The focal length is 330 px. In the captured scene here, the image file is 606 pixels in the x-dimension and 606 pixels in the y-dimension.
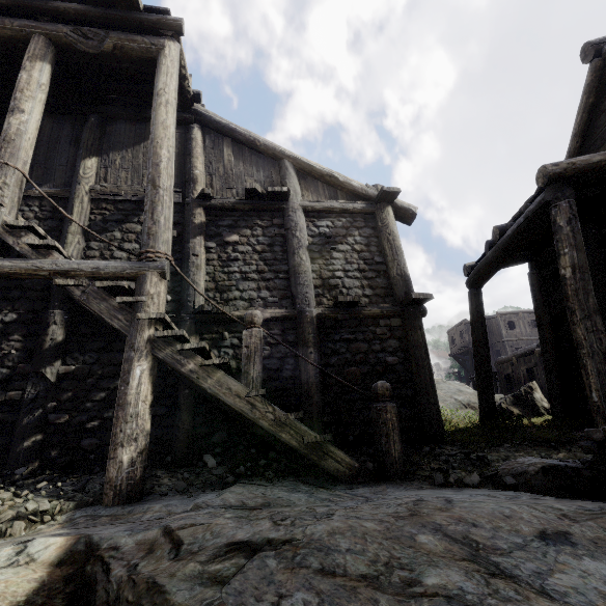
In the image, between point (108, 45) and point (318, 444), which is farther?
point (108, 45)

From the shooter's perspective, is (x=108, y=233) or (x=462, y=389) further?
(x=462, y=389)

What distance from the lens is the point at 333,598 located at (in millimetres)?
2028

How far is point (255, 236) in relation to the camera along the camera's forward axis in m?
8.00

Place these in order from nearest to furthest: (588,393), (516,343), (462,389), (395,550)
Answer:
(395,550), (588,393), (462,389), (516,343)

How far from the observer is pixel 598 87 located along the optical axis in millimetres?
7650

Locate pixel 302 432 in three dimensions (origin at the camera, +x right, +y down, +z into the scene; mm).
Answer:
(-4, 1717, 4398)

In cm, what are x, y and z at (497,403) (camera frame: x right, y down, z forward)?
(801, 412, 1354)

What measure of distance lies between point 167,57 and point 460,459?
8980mm

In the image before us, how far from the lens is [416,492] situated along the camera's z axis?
3.67m

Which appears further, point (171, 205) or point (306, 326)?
point (306, 326)

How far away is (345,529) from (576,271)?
239 inches

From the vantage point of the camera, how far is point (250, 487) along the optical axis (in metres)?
4.03

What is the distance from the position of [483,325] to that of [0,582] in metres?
11.0

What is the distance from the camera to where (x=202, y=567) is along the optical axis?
236 cm

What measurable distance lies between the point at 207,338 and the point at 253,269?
1898mm

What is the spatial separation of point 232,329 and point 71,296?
3.22m

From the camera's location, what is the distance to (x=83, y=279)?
478 centimetres

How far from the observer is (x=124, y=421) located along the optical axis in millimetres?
4118

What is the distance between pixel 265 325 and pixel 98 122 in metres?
6.66

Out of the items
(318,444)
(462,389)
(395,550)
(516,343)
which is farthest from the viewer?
(516,343)

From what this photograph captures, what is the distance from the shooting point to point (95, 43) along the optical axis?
21.4ft

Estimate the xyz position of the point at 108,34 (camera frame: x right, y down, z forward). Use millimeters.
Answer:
(-3767, -5200, 6525)
